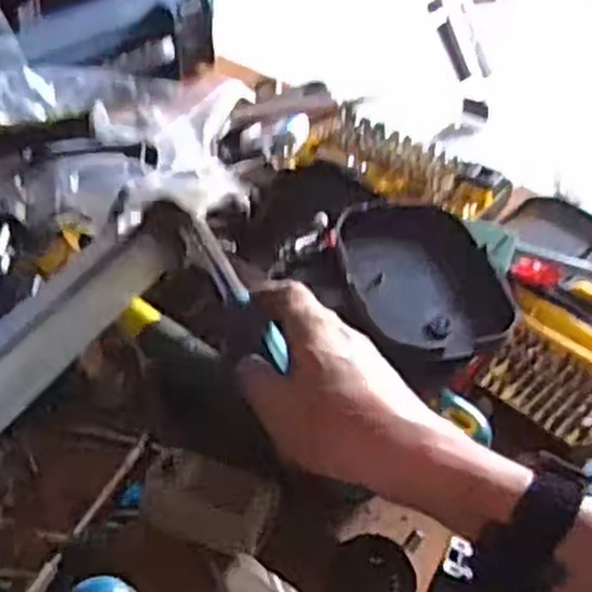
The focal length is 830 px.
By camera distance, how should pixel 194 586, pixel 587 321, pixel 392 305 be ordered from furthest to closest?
pixel 587 321, pixel 392 305, pixel 194 586

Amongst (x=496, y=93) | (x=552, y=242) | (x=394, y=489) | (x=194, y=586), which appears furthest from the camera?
(x=496, y=93)

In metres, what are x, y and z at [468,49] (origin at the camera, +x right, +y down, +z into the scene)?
(0.523, -0.749, 2.468)

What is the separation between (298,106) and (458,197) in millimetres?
227

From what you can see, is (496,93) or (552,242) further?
(496,93)

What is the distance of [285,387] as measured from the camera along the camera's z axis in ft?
1.308

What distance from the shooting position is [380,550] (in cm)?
49.1

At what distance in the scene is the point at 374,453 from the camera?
1.229 feet

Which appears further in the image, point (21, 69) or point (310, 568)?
point (21, 69)

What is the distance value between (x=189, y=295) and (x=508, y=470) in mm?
342

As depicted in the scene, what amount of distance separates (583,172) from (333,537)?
1960 mm

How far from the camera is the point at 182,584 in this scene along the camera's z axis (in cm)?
48.8

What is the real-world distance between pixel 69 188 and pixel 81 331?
0.498 feet

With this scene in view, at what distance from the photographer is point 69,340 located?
53.7cm

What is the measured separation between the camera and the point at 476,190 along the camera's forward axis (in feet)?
2.351

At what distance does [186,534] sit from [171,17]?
566mm

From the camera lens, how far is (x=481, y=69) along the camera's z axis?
247.9 cm

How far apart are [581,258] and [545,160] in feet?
5.571

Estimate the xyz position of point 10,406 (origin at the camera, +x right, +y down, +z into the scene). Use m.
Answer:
(-0.169, 0.065, 0.506)

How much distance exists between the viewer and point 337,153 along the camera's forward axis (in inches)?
29.66

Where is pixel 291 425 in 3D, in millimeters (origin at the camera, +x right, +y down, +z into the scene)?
(-2, 61, 397)

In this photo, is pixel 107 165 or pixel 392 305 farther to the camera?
pixel 107 165

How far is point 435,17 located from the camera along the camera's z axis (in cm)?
245.2
